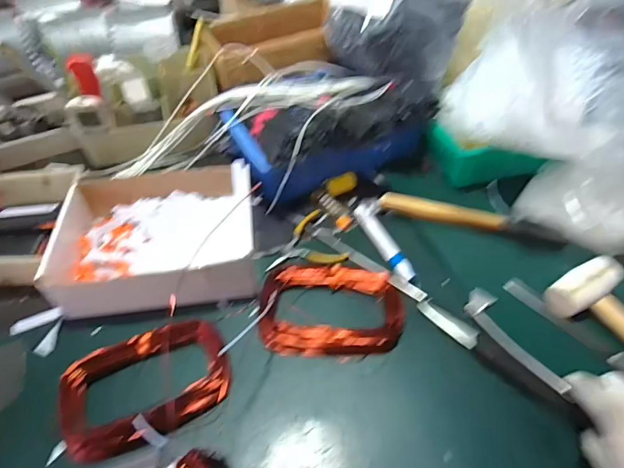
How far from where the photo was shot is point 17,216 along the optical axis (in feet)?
2.032

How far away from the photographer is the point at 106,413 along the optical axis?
45.1 centimetres

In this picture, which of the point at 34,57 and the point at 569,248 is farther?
the point at 34,57

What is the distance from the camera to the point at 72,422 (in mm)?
440

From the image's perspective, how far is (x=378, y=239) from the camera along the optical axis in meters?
0.599

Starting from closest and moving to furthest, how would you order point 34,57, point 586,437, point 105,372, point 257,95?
point 586,437 < point 105,372 < point 257,95 < point 34,57

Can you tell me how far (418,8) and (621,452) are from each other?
59.1cm

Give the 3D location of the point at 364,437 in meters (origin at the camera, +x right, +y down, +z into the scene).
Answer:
(0.055, 0.212, 0.435)

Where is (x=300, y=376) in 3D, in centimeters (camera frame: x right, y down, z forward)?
(-1.3, 16.2, 47.7)

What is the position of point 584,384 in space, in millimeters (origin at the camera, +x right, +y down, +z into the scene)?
(268, 148, 412)

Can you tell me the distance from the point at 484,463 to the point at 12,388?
51.7 cm

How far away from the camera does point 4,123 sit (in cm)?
74.8

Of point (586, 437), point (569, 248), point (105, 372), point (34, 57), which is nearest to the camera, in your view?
point (586, 437)

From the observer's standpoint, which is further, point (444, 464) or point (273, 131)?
point (273, 131)

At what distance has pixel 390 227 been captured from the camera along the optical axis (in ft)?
2.099

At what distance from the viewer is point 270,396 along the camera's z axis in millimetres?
458

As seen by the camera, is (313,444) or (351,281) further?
(351,281)

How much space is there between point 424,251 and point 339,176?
17.5 centimetres

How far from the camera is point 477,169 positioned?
671 millimetres

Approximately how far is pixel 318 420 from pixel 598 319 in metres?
0.356

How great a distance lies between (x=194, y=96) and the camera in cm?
73.6

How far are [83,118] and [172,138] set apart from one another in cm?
13.4

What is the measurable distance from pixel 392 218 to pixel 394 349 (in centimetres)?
22.1
